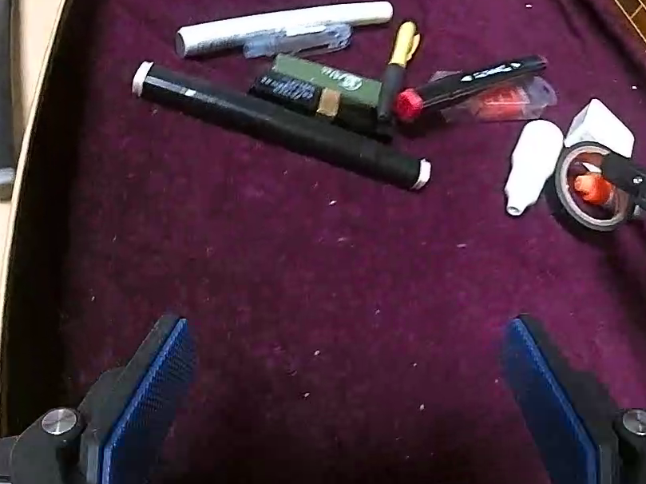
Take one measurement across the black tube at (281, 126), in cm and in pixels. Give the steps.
Actual size ≈ 14.4 cm
Endpoints: (134, 76), (429, 177)
Size in the image = √((429 − 134)² + (177 − 76)²) = 312 px
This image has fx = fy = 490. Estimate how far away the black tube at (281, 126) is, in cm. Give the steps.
Distance = focal length × actual size / size in the image = 490 × 14.4 / 312 = 22.6 cm
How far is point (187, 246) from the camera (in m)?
0.180
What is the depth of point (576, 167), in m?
0.276
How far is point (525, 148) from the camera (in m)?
0.262
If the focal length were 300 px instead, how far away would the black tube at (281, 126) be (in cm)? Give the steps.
Distance = focal length × actual size / size in the image = 300 × 14.4 / 312 = 13.8 cm
